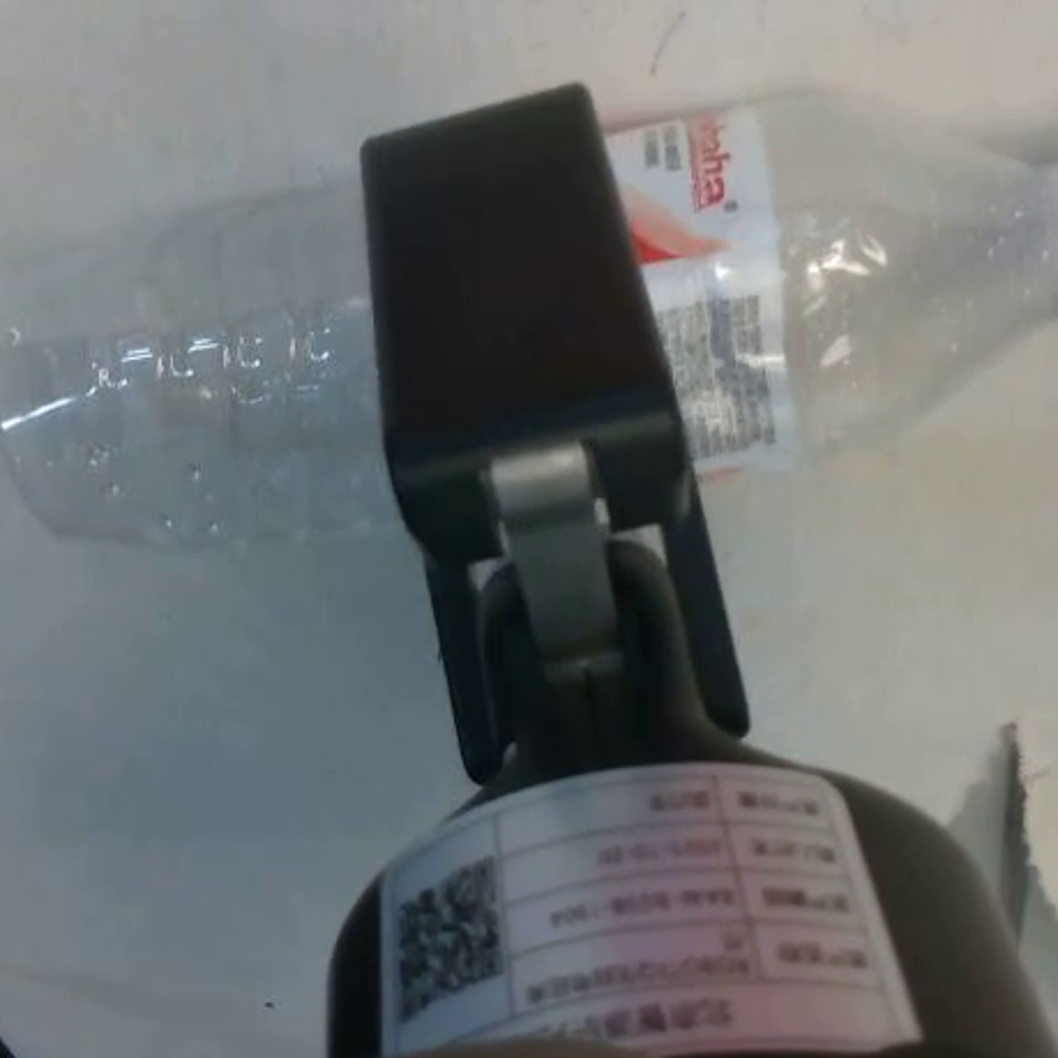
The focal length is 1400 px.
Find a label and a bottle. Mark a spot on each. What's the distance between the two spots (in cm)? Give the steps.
Label: at (692, 174), depth ~ 24.7 cm
Bottle: at (842, 254), depth ~ 24.1 cm
Difference in the image plane ~ 2.9 cm
Depth difference = 24.7 - 24.1 = 0.6 cm
Straight-line distance = sqrt(difference in the image plane**2 + depth difference**2) = sqrt(2.9**2 + 0.6**2) = 3.0 cm
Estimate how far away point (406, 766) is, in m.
0.431
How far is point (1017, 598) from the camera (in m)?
0.358
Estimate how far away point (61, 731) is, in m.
0.437
